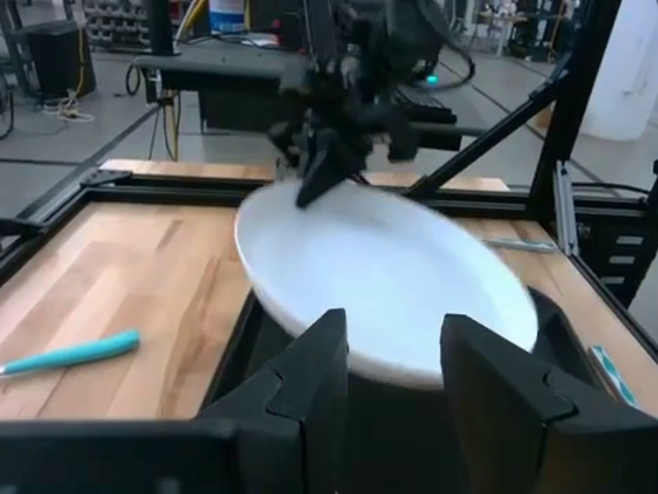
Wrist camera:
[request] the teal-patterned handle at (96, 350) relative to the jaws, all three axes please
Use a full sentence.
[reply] From the current fingertip position, the teal-patterned handle at (96, 350) is reached by moving 10.4 inches left, 7.3 inches down and 10.9 inches forward.
